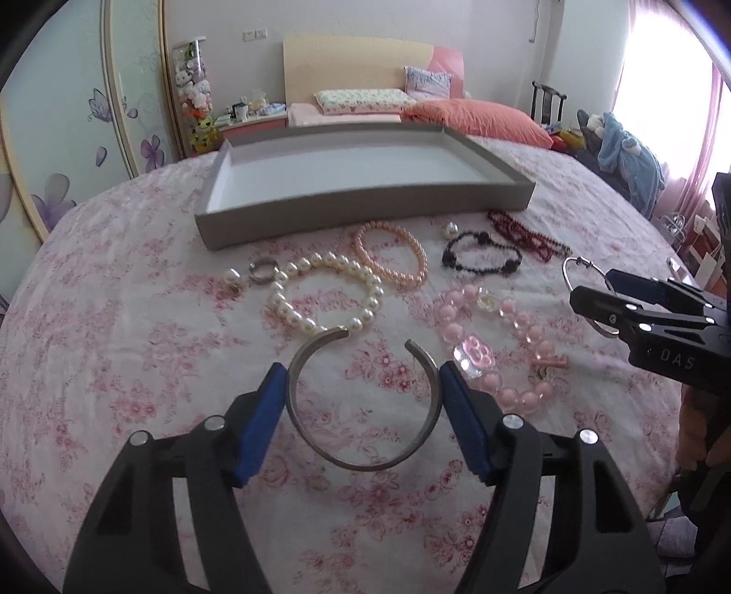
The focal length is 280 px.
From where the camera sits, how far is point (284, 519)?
92mm

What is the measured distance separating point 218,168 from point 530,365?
1.099ft

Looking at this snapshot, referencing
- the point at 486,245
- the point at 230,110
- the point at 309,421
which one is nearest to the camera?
the point at 309,421

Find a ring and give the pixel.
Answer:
(263, 271)

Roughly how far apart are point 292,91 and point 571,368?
222.5 cm

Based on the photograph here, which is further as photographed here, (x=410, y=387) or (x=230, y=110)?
(x=230, y=110)

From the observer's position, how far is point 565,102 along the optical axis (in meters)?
1.681

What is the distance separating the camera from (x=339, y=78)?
1.616 meters

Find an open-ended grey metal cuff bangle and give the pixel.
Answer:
(365, 465)

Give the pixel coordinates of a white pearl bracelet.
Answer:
[319, 291]

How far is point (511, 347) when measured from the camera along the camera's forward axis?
6.15 inches

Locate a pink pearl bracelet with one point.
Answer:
(392, 257)

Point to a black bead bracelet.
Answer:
(479,253)

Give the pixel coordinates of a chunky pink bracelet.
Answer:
(492, 347)

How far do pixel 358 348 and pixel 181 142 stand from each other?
2348 millimetres

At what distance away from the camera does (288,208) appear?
19.5 centimetres

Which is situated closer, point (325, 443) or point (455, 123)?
point (325, 443)

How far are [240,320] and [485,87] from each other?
9.774 feet

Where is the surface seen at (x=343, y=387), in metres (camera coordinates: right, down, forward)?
(-0.011, 0.046, 0.138)

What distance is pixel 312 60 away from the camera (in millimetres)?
1453

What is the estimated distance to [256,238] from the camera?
0.206 m

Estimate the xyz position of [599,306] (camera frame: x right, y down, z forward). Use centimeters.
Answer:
(13.9, 0.5, 12.3)

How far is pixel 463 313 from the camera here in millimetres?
173
